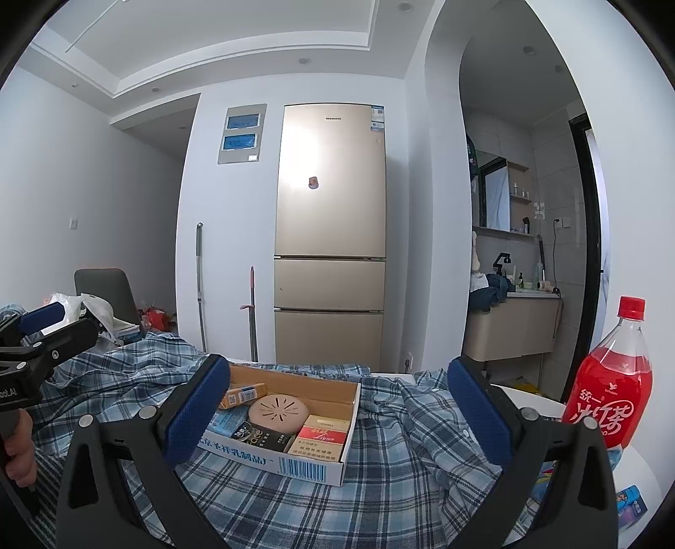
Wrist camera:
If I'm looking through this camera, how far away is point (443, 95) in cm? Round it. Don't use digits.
one hundred eighteen centimetres
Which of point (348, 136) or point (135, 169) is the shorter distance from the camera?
point (348, 136)
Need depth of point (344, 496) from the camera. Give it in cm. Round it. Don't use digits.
nineteen centimetres
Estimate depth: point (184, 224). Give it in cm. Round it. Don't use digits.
one hundred sixty-nine centimetres
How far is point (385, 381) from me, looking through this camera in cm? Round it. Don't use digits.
forty centimetres
